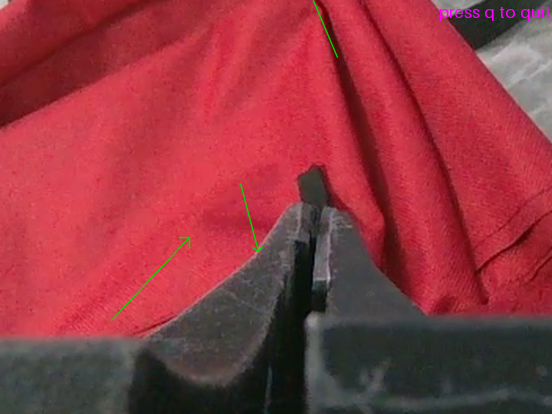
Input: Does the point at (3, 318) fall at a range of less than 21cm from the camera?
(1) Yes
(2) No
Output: 2
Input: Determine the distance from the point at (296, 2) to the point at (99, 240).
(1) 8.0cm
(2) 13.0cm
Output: 2
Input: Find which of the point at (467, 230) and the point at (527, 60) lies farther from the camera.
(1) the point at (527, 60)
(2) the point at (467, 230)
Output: 1
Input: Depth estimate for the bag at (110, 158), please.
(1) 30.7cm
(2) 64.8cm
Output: 1
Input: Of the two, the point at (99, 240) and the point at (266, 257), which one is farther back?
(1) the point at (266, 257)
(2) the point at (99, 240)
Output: 2
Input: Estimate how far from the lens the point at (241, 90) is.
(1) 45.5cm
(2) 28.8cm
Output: 2
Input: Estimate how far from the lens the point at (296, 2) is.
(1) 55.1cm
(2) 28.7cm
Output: 2
